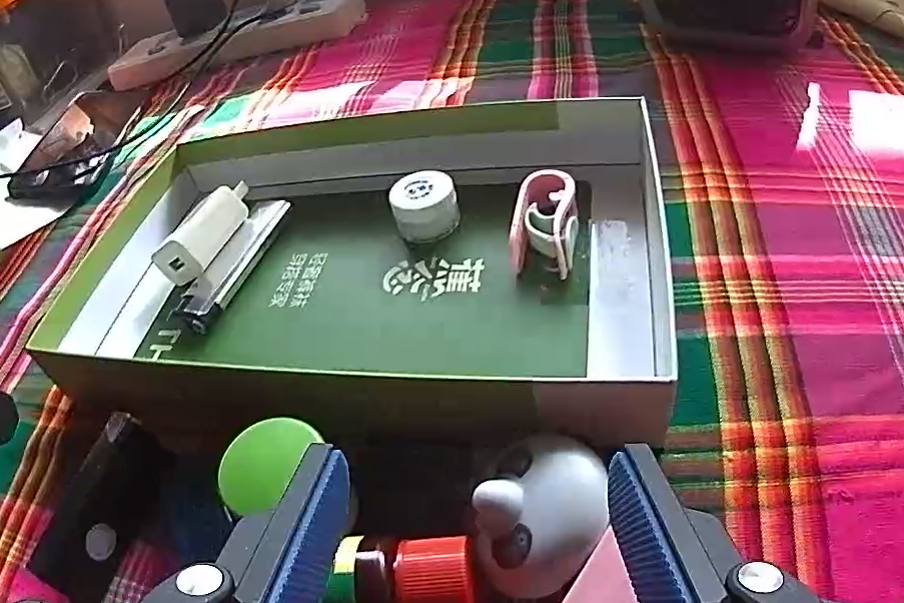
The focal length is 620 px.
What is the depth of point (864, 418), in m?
0.167
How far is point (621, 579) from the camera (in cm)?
13.1
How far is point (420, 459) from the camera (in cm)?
18.8
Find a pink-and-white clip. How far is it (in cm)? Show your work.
Position in the image: (546, 204)
Opposite edges: (513, 218), (578, 227)
Size in pixels = sqrt((578 - 513)**2 + (227 - 218)**2) = 66 px
Real size ~ 2.6 cm
Depth = focal length * real size / size in pixels = 620 * 2.6 / 66 = 24.4 cm
